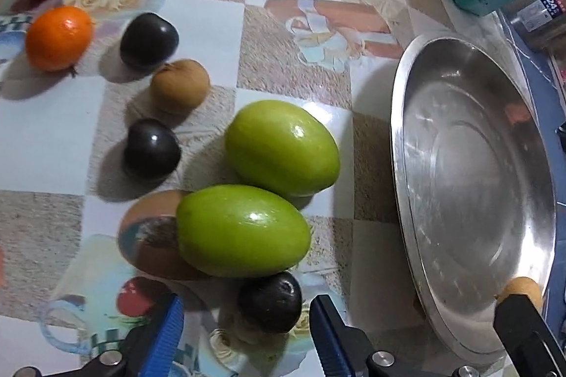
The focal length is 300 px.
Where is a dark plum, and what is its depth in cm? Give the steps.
Location: (269, 301)
Opposite edges: (241, 313), (302, 298)
Size in pixels = √((302 − 241)² + (313 − 298)²) = 63 px
Physical size ≈ 2.6 cm
Depth = focal length × physical size / size in pixels = 300 × 2.6 / 63 = 12.4 cm
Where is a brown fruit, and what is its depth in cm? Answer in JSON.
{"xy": [179, 85], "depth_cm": 11.4}
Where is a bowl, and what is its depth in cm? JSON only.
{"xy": [426, 179], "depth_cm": 16.3}
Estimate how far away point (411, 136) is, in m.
0.162
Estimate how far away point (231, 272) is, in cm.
10.9
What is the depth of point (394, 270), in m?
0.154
